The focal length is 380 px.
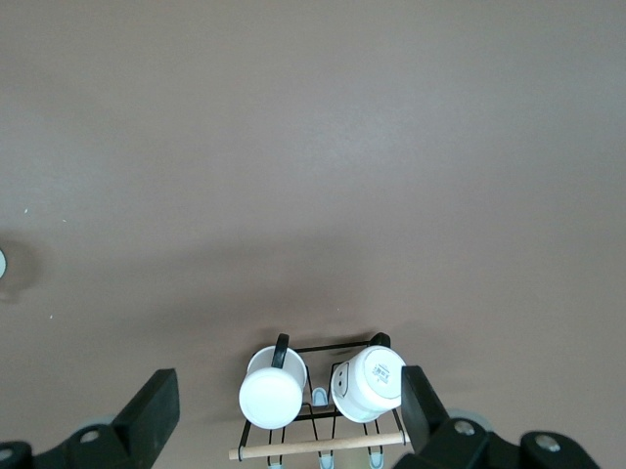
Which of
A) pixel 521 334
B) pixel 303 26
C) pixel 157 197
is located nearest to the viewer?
pixel 303 26

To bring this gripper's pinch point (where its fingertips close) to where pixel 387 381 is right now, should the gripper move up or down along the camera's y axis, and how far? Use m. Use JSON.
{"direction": "down", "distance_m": 0.143}

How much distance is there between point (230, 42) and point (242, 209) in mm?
261

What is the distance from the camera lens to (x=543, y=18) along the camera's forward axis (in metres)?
0.58

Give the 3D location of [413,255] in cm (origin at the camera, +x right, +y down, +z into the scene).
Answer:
(16.5, 3.3, 63.9)

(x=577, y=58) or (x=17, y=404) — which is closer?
(x=577, y=58)

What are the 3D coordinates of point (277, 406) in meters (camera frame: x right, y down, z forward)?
(-0.053, 0.236, 0.519)

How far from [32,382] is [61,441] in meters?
0.12

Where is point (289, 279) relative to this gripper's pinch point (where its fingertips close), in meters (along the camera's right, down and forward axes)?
(-0.034, 0.015, 0.480)

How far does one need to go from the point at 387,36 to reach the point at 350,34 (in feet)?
0.19

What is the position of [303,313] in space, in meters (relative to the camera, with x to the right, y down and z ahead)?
(-0.020, 0.133, 0.653)

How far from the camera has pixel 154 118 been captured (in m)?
0.60

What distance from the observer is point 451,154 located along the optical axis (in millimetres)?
614

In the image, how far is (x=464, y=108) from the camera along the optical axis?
0.60 meters

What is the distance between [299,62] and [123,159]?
1.062 feet

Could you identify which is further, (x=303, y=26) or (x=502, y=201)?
(x=502, y=201)

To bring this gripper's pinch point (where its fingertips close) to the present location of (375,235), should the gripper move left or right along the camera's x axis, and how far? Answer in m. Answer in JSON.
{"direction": "right", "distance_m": 0.110}

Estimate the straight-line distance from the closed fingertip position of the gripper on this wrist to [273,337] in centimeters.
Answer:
51.3

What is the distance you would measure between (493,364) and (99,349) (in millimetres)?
698

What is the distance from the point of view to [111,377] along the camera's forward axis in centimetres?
66.6

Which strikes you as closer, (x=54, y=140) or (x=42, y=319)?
(x=54, y=140)

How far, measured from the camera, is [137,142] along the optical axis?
60.7cm

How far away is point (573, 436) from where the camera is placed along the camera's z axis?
0.69 meters

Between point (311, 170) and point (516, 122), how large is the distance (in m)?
0.34

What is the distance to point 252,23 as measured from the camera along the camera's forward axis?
581 mm

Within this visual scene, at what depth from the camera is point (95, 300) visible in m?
0.65

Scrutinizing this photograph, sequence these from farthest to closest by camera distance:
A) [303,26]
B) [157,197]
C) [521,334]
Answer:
[521,334], [157,197], [303,26]
